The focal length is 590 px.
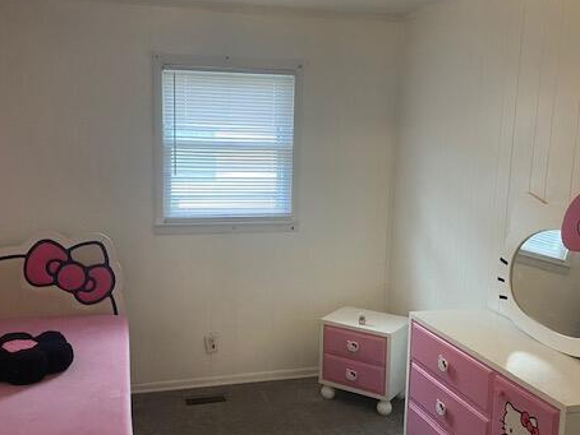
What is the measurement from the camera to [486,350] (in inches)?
93.5

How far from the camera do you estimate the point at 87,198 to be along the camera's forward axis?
3.30 m

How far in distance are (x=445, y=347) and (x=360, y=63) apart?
191cm

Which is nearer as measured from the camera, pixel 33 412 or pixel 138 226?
pixel 33 412

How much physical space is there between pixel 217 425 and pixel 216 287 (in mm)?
822

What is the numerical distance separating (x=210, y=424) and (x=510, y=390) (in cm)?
165

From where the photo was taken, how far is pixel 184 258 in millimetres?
3514

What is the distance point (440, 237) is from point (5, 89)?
250 centimetres

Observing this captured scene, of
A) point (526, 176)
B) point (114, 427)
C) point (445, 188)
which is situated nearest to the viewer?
point (114, 427)

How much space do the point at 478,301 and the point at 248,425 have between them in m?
1.37

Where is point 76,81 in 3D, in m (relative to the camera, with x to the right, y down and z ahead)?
(-1.17, -0.75, 3.21)

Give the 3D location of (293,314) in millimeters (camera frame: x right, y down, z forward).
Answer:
(19, 621, 3779)

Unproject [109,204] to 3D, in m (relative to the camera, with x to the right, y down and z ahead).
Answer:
(-1.03, -0.07, 3.34)

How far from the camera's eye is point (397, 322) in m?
3.51

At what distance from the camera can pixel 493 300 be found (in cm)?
287

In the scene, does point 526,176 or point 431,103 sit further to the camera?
point 431,103

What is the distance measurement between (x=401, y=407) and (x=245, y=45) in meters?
2.29

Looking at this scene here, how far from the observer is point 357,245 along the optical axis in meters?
3.86

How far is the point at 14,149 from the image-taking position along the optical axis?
3.16 m

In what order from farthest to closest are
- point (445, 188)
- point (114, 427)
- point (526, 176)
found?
1. point (445, 188)
2. point (526, 176)
3. point (114, 427)

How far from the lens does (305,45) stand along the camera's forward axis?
357 cm

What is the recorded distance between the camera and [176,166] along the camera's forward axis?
11.3 feet
